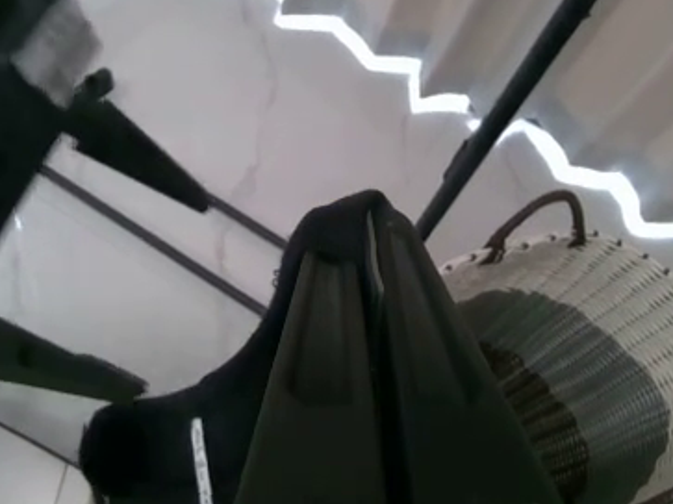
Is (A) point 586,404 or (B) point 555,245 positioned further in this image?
(A) point 586,404

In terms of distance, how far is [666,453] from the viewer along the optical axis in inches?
30.98

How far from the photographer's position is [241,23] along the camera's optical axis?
142.3 cm

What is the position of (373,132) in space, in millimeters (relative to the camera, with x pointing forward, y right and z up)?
(1366, 84, 273)

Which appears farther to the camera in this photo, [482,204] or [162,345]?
[482,204]

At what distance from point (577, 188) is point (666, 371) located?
658mm

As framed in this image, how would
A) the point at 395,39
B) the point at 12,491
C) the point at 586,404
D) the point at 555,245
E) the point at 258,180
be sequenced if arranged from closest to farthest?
the point at 12,491, the point at 555,245, the point at 586,404, the point at 258,180, the point at 395,39

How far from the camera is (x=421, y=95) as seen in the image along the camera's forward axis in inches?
56.61

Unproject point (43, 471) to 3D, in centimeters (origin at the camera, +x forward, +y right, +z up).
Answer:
(62.2, -31.1, -23.3)

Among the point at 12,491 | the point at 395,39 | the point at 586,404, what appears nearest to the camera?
the point at 12,491

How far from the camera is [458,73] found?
139.0 cm

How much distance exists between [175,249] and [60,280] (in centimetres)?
20.5

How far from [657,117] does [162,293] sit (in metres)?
1.065

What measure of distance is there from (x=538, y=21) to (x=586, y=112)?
0.241 m

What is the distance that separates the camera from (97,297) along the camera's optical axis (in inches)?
39.62

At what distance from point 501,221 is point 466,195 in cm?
9.5

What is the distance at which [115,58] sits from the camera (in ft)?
4.191

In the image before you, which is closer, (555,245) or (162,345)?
(555,245)

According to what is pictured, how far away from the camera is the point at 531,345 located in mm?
954

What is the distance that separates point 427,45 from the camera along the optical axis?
138.9 cm

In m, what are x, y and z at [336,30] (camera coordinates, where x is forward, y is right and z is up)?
(1.455, 0.000, 0.544)

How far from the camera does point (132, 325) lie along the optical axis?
1.001 meters

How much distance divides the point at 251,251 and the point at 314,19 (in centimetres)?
66.3
